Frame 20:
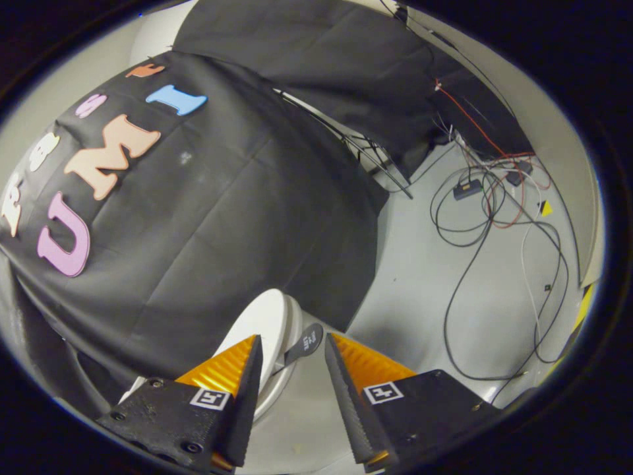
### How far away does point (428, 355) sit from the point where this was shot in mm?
About 363 millimeters

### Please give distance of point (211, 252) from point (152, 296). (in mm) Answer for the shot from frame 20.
About 257 millimeters

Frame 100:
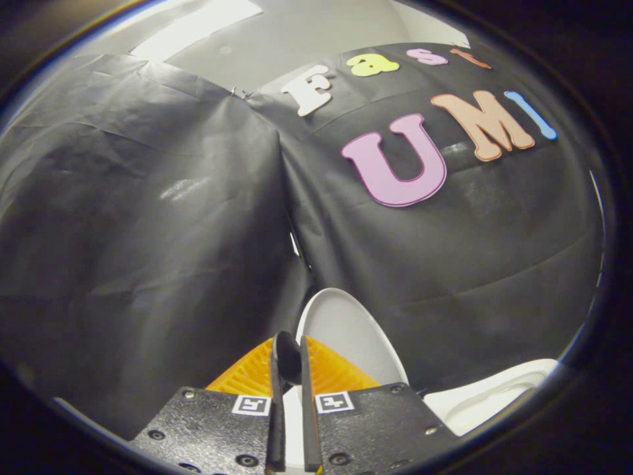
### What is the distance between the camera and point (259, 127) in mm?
About 711 millimeters

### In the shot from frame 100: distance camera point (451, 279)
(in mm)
About 454 millimeters

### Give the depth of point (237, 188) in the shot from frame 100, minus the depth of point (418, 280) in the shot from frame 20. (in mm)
-122 millimeters

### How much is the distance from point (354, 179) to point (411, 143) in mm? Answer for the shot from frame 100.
About 230 millimeters

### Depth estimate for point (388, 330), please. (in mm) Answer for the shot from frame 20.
About 542 millimeters

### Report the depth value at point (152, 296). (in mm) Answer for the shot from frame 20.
About 469 millimeters

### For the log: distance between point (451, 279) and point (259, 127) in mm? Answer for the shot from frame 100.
About 875 millimeters

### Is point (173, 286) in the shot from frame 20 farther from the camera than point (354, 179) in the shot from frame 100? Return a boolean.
False

